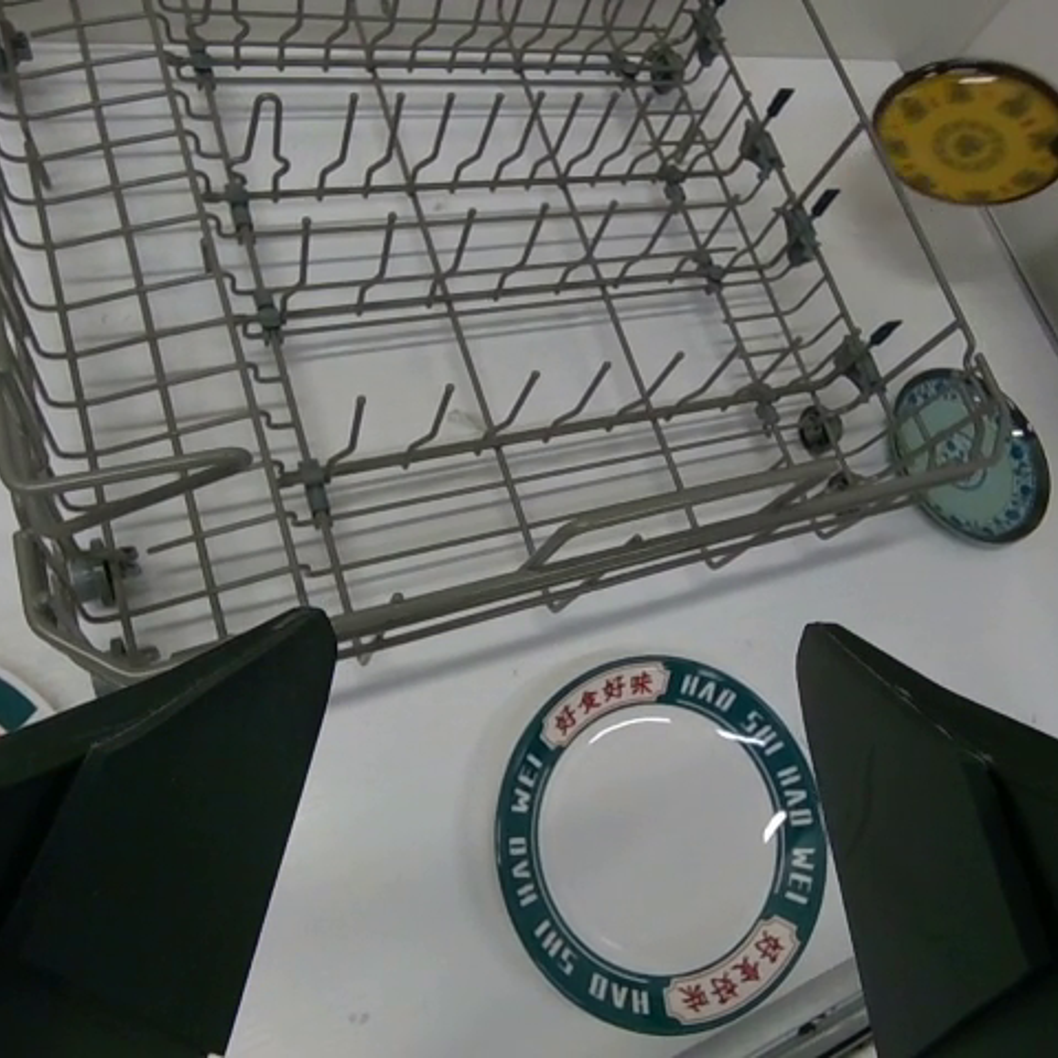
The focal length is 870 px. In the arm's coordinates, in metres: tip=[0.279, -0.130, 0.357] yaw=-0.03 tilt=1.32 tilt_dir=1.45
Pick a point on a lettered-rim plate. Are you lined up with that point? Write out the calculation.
Lettered-rim plate: pixel (662, 845)
Going straight down, the gripper lands at: (358, 826)
Offset right in the picture ≈ 0.169 m
Offset up in the picture ≈ -0.003 m
Picture right, in the arm's axes = (cos(yaw), sin(yaw)) = (cos(-0.03), sin(-0.03)) = (1.000, -0.030)
Picture up, in the arm's axes = (-sin(yaw), cos(yaw)) = (0.030, 1.000)
Move = offset right × picture right + offset up × picture up = 0.169 × (1.000, -0.030) + (-0.003) × (0.030, 1.000) = (0.169, -0.008) m
Target = tip + move = (0.279, -0.130) + (0.169, -0.008) = (0.448, -0.138) m
Length of the move = √(0.169² + (-0.008)²) = 0.169 m
Lined up (within 0.02 m)? 0.169 ≥ 0.02, so no
